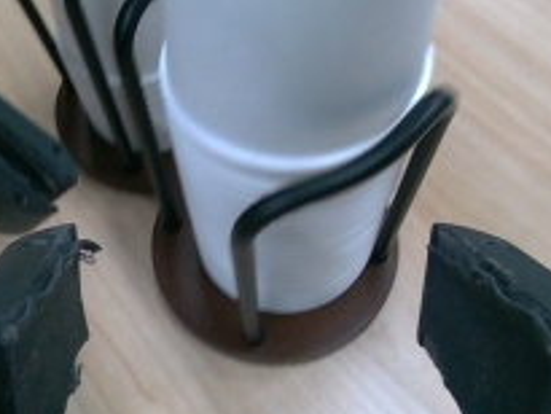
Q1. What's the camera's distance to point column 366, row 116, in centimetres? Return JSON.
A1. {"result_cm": 15.1}

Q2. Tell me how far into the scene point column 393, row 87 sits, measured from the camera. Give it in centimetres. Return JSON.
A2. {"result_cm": 15.0}

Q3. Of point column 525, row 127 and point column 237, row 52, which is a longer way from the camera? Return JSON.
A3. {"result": "point column 525, row 127"}

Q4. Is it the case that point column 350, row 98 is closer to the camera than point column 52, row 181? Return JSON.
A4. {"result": true}

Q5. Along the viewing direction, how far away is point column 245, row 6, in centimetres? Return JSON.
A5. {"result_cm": 12.6}

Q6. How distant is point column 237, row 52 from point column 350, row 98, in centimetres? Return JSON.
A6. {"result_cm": 2.9}

